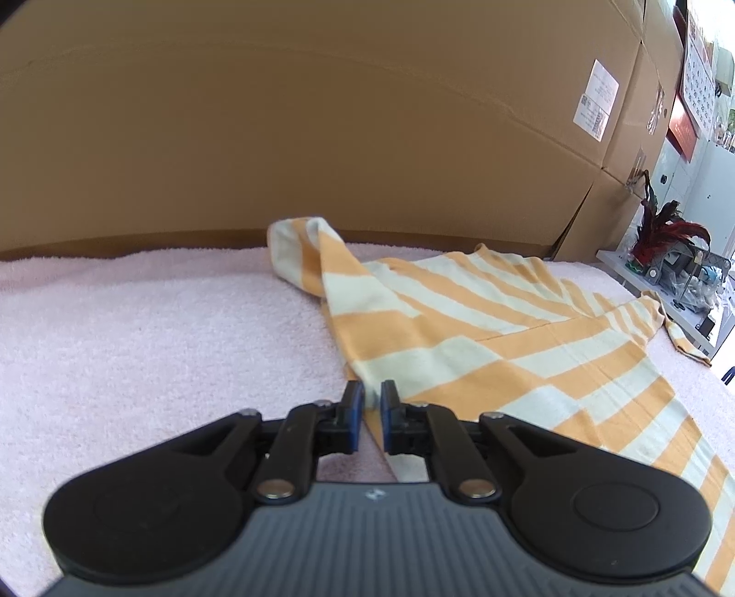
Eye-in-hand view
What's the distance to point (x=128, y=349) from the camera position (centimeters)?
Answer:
roughly 14.9 centimeters
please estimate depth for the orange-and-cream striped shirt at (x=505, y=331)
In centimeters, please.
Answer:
roughly 24.0 centimeters
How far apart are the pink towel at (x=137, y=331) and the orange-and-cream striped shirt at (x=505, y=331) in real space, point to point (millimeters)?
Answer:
roughly 243 millimeters
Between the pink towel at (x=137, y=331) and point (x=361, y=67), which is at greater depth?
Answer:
point (x=361, y=67)
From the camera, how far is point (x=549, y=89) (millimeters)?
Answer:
roughly 254 millimeters
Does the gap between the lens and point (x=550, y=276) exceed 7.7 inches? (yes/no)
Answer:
yes
